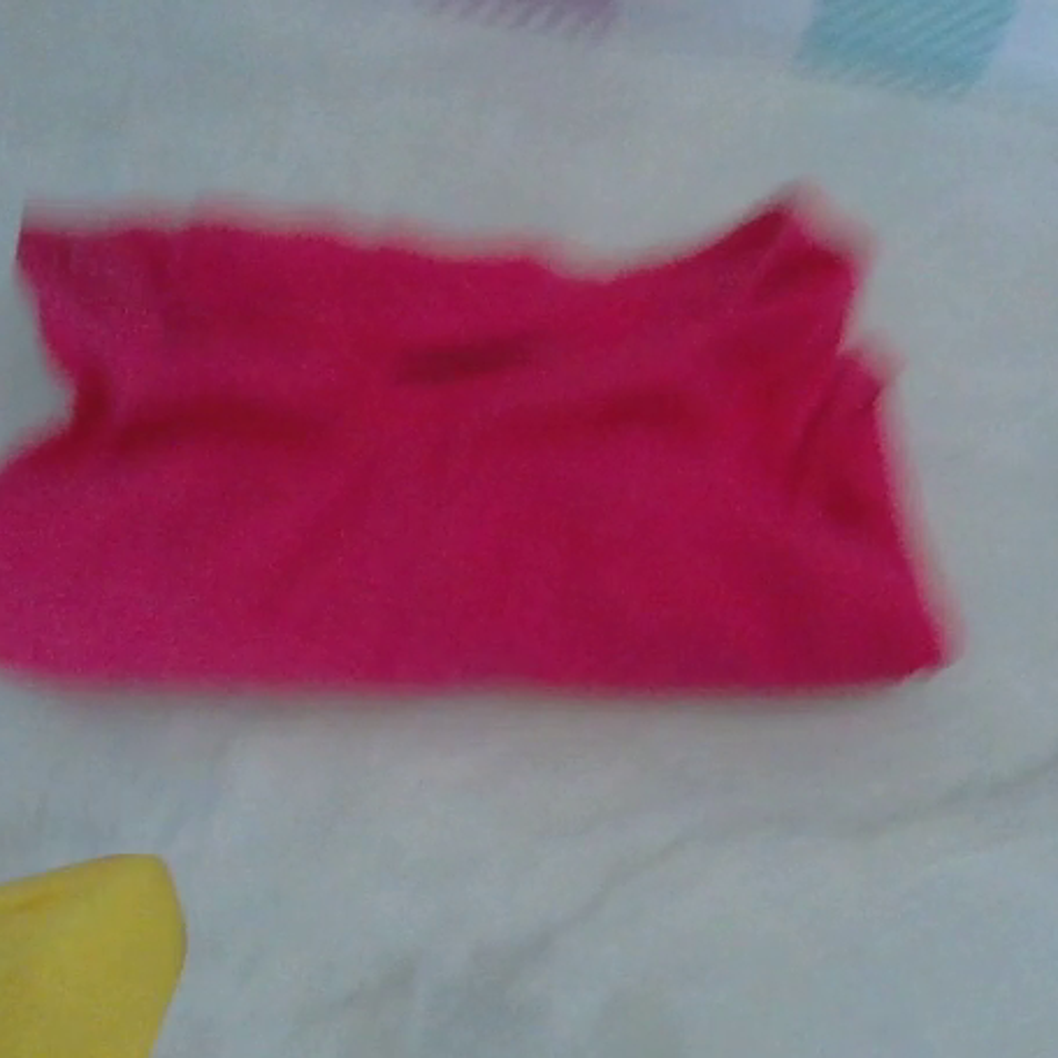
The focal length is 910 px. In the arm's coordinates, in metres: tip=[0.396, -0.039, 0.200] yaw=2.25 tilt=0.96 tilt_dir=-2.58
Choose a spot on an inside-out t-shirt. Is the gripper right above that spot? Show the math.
Inside-out t-shirt: at (458, 476)
Where the gripper would land: (526, 997)
Error right in the picture ≈ -0.028 m
Error up in the picture ≈ 0.131 m
Picture right, in the arm's axes = (cos(yaw), sin(yaw)) = (cos(2.25), sin(2.25)) = (-0.628, 0.778)
Picture up, in the arm's axes = (-sin(yaw), cos(yaw)) = (-0.778, -0.628)
Move = error right * picture right + error up * picture up = -0.028 * (-0.628, 0.778) + 0.131 * (-0.778, -0.628) = (-0.084, -0.104) m
Target = tip + move = (0.396, -0.039) + (-0.084, -0.104) = (0.312, -0.143) m
Length of the move = sqrt((-0.084)^2 + (-0.104)^2) = 0.134 m
Lined up (within 0.02 m)? 0.134 >= 0.02, so no
